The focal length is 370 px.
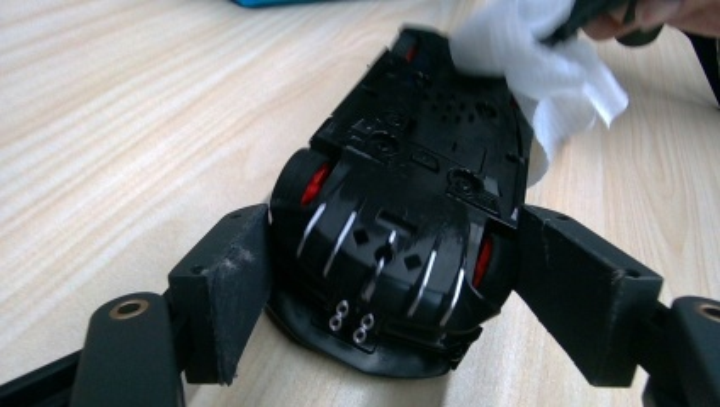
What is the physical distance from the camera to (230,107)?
154 millimetres

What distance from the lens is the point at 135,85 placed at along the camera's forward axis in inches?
5.83

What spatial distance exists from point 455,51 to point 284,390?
0.124 meters

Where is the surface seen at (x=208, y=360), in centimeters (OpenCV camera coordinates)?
(-2.7, 2.8, 6.4)

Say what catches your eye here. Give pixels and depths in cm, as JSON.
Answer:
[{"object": "black toy car", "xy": [408, 211], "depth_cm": 8.6}]

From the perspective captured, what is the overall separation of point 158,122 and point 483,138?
11.8 cm

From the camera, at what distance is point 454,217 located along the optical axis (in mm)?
86

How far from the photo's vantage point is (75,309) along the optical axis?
0.096 meters

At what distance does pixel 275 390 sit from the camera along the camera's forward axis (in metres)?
0.097

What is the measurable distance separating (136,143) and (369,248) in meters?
0.102

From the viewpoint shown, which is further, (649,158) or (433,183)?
(649,158)

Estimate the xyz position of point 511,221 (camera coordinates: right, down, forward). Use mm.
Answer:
(36, 4, 88)

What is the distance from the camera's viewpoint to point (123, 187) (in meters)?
0.120

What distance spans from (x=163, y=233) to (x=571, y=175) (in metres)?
0.185

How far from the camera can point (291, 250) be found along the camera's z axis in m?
0.086

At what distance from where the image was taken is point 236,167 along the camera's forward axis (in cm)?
13.7

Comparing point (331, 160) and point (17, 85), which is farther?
point (17, 85)
